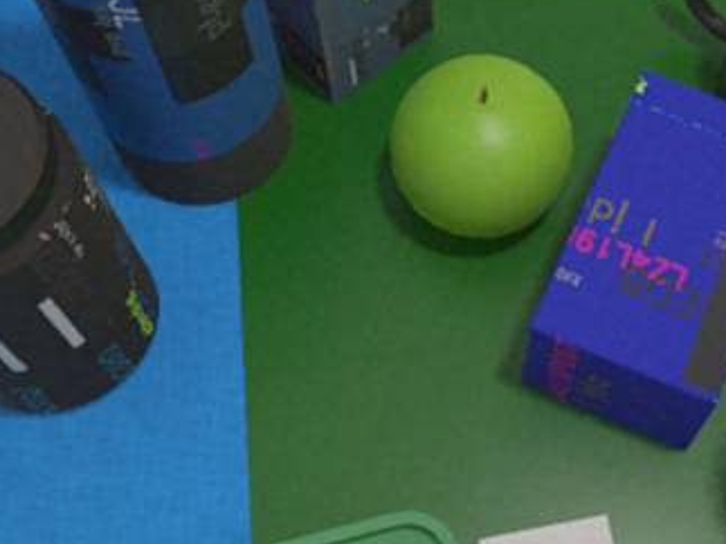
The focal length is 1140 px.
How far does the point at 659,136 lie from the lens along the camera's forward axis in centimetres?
43.9

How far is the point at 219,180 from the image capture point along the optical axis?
49.9 centimetres

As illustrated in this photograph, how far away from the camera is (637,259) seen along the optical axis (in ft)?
1.375

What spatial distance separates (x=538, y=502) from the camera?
1.487 ft

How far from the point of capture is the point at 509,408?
46.9 cm

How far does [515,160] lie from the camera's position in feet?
1.452
